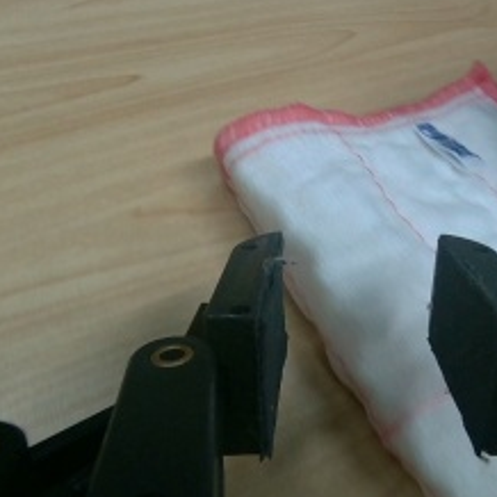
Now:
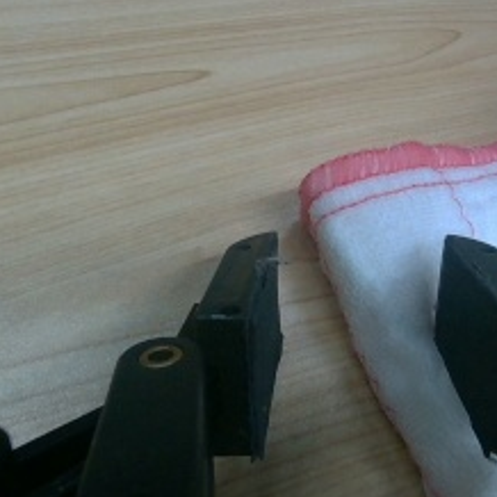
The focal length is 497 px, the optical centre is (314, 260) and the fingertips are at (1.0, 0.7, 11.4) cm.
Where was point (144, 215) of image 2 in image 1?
[92, 185]
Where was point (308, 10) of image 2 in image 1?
[223, 23]
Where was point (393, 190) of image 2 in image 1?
[285, 134]
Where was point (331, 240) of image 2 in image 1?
[242, 179]
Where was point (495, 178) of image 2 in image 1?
[380, 133]
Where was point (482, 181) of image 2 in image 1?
[368, 134]
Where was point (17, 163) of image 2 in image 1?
out of view
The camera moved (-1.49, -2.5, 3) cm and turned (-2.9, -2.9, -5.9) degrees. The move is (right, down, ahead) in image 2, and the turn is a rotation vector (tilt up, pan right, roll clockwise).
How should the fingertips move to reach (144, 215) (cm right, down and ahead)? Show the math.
Match in image 1: (92, 185)
Lens distortion: small
With the camera's turn undone = (92, 185) rotated by (2.9, 2.9, 5.9) degrees = (129, 140)
Shift in y = 140 - 215 = -75 px
Pixels from centre = 140 - 260 = -120 px
Depth = (focal length × move down - pixels from centre × move ahead) / shift = (497 × (-2.5) - (-120) × 3) / (-75) = (-1242.5 - (-360)) / (-75) = -882.5 / (-75) = 11.8 cm
Right of the camera = (x - centre x) × depth / focal length = (144 - 314) × 11.8 / 497 = -4.0 cm
Down from the camera = (y - centre y) × depth / focal length = (215 - 260) × 11.8 / 497 = -1.1 cm
Offset = (right, down, depth) - fingertips = (-4.0, -1.1, 11.8) - (1.0, 0.7, 11.4) = (-5.0, -1.8, 0.4) cm
Is that point where the fingertips would close? maybe
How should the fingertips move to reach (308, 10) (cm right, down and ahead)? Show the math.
Match in image 1: (223, 23)
Lens distortion: small
With the camera's turn undone = (223, 23) rotated by (2.9, 2.9, 5.9) degrees = (273, -14)
Shift in x = 273 - 308 = -35 px
Pixels from centre = 273 - 314 = -41 px
Depth = (focal length × move right - pixels from centre × move ahead) / shift = (497 × (-1.49) - (-41) × 3) / (-35) = (-740.53 - (-123)) / (-35) = -617.53 / (-35) = 17.6 cm
Right of the camera = (x - centre x) × depth / focal length = (308 - 314) × 17.6 / 497 = -0.2 cm
Down from the camera = (y - centre y) × depth / focal length = (10 - 260) × 17.6 / 497 = -8.9 cm
Offset = (right, down, depth) - fingertips = (-0.2, -8.9, 17.6) - (1.0, 0.7, 11.4) = (-1.2, -9.6, 6.2) cm
Is that point where the fingertips would close? no
